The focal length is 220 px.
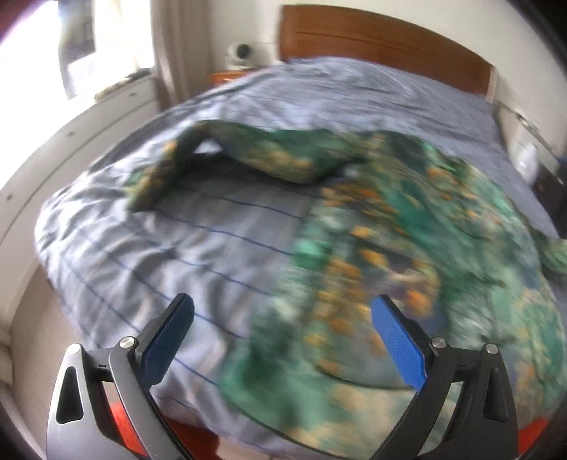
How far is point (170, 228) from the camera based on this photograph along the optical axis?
0.274 meters

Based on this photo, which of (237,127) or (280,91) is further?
(280,91)

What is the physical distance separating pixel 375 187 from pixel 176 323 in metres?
0.287

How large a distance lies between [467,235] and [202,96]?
92.5 cm

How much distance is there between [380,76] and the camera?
1023mm

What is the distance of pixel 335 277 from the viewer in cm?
19.4

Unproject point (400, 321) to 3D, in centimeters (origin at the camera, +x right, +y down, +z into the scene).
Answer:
(5.2, 3.8, 8.0)

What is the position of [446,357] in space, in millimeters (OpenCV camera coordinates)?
(59, 44, 52)

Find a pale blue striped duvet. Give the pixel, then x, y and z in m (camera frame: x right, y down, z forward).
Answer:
(184,226), at (-0.131, -0.009, 0.274)

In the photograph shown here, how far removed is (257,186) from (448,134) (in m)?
0.851

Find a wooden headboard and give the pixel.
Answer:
[383,42]

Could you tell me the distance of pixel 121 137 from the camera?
127.7 centimetres

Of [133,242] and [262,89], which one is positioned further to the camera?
[262,89]

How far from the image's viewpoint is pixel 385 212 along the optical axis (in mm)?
256

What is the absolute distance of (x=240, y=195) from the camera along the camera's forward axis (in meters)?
0.306

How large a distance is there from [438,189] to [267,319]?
1.098 feet

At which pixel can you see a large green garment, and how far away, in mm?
[408,219], 254 mm

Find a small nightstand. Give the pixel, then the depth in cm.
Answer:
(226, 76), 144.7 cm

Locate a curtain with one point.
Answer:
(177, 46)

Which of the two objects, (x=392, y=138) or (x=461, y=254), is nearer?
(x=461, y=254)

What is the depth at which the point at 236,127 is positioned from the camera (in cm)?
28.3

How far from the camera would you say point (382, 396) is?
0.117 m
